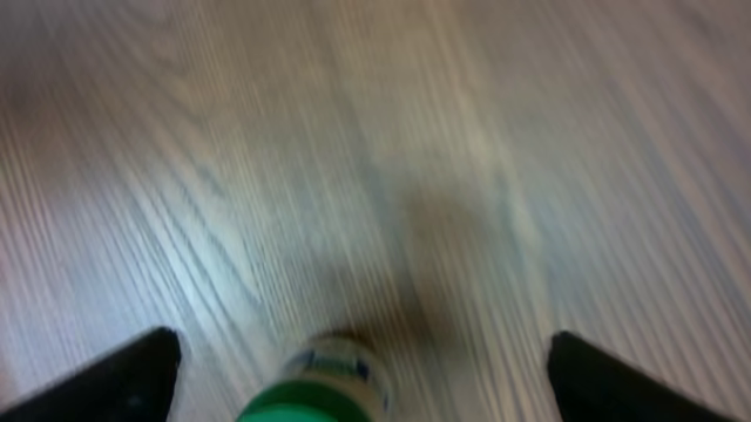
The forward distance from the fingertips along the gripper's pointing direction to the green-lidded bottle at (332,387) is 39 mm.
The sideways correction needed to align the end effector with the green-lidded bottle at (332,387) is 16 mm to the left.
In image space, the end effector points at the green-lidded bottle at (332,387) after moving down.
